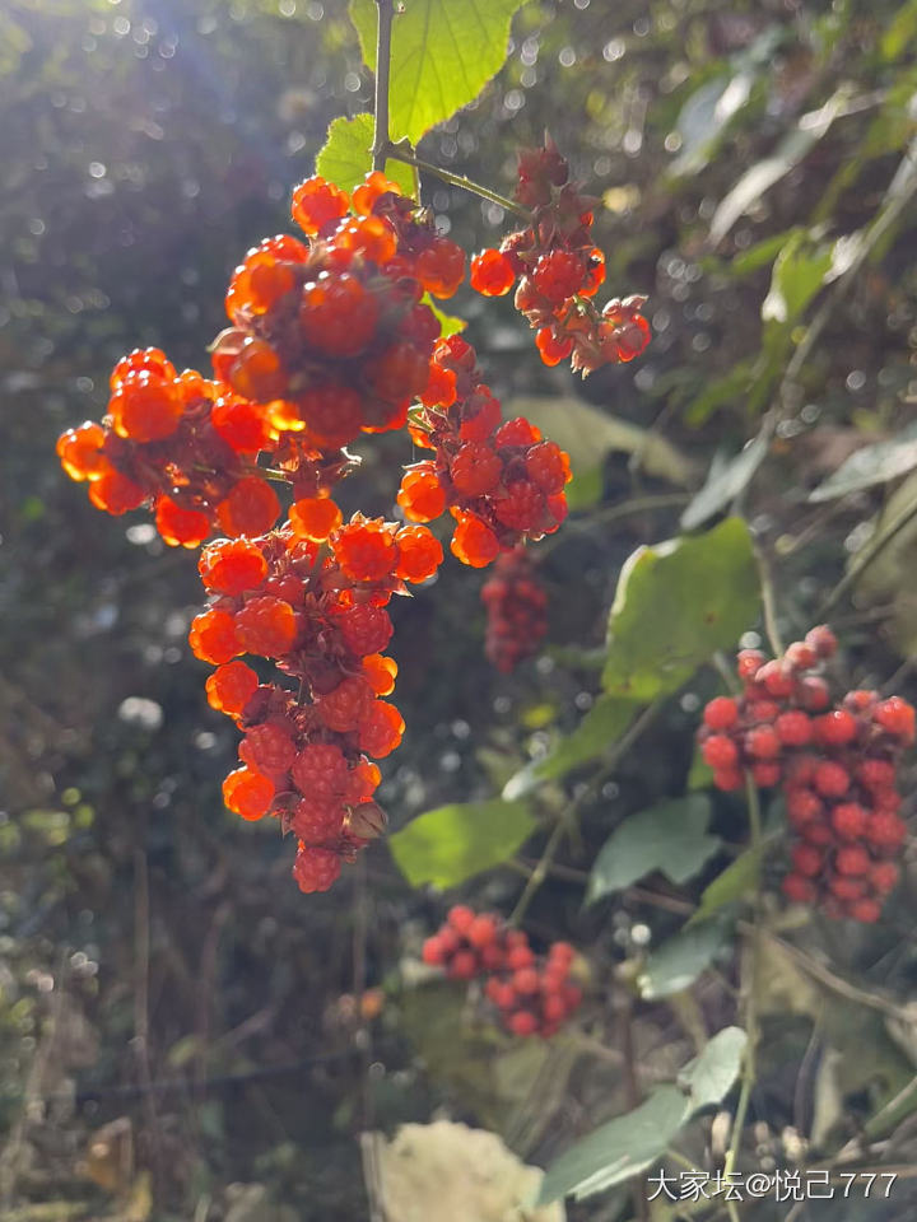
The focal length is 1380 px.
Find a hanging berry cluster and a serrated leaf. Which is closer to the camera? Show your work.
Hanging berry cluster: at (292, 437), depth ≈ 20.6 cm
Serrated leaf: at (679, 610), depth ≈ 33.2 cm
Compare the depths: 20.6 < 33.2
Closer to the camera: hanging berry cluster
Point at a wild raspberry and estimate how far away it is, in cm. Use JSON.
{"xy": [338, 315], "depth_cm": 18.9}
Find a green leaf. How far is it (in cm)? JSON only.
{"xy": [599, 443], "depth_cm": 44.6}
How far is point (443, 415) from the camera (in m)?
0.227
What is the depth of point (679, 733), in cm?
42.6
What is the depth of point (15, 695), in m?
0.455
